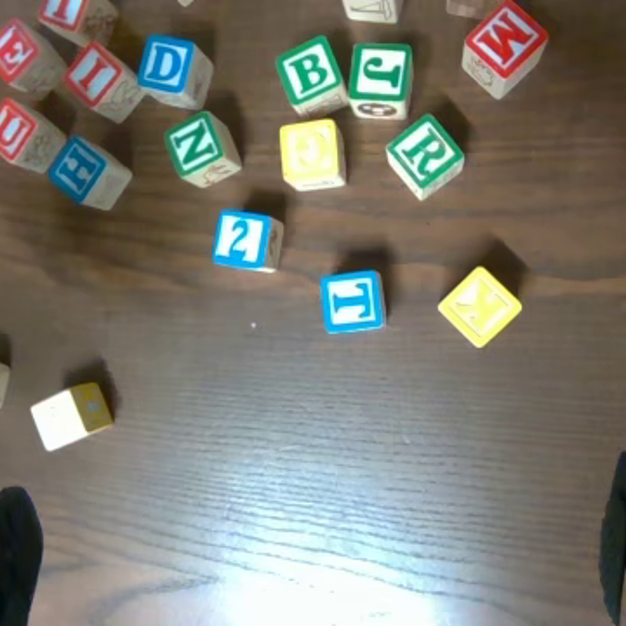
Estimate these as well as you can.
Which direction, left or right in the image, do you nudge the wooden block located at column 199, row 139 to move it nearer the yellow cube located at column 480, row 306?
Right

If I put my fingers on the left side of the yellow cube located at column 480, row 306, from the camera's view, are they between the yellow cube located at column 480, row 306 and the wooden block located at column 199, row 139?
Yes

